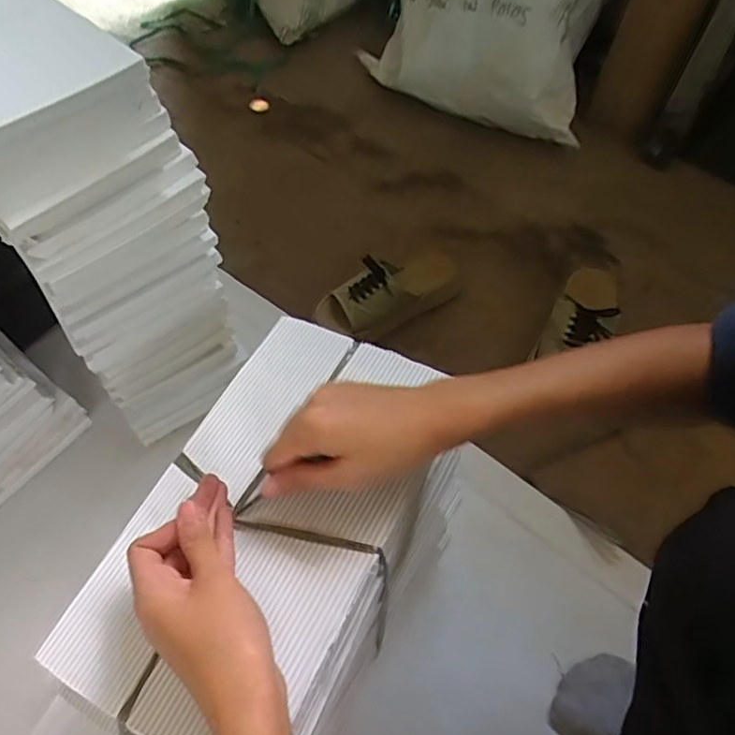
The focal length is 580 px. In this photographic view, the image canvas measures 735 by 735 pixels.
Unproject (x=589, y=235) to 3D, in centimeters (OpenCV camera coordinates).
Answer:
(36.9, -21.9, 100.3)

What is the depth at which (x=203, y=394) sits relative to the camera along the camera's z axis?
69.4cm

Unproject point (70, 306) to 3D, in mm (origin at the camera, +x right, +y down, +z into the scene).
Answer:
(-260, -53, 488)

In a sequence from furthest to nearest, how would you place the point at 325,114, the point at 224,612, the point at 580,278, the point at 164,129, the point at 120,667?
the point at 325,114, the point at 580,278, the point at 164,129, the point at 120,667, the point at 224,612

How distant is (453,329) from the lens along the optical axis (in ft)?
2.842

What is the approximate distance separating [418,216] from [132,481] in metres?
0.650

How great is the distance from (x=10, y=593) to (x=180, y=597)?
47.1 cm

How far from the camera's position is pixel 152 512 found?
0.360m

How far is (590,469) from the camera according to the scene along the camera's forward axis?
0.749 metres

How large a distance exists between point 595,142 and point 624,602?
83.8 cm

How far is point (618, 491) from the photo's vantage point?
74.6cm

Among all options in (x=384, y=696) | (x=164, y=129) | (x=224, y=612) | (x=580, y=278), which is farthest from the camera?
(x=580, y=278)

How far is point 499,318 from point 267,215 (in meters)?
0.450

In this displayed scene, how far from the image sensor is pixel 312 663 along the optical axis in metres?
0.303

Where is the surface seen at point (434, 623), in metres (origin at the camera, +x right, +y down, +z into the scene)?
(0.067, 0.259, 0.577)

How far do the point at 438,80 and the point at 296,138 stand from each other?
1.032 feet

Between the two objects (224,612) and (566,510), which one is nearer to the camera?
(224,612)

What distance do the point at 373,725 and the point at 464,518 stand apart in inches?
8.68

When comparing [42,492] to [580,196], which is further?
[580,196]

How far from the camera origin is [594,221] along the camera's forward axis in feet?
3.519

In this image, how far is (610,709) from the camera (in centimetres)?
51.5

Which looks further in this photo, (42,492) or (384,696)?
(42,492)

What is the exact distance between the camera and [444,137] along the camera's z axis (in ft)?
3.650
